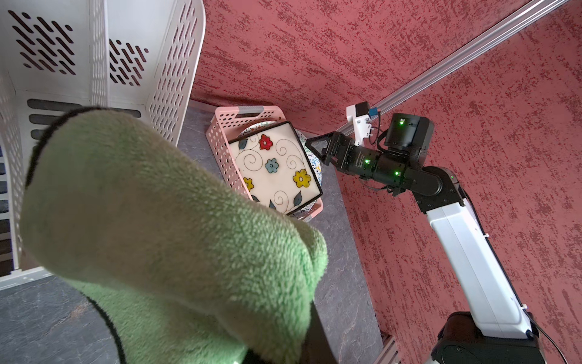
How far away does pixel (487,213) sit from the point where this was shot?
21.7 in
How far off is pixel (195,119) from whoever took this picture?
18.7 in
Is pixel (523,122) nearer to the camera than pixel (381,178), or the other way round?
Pixel (381,178)
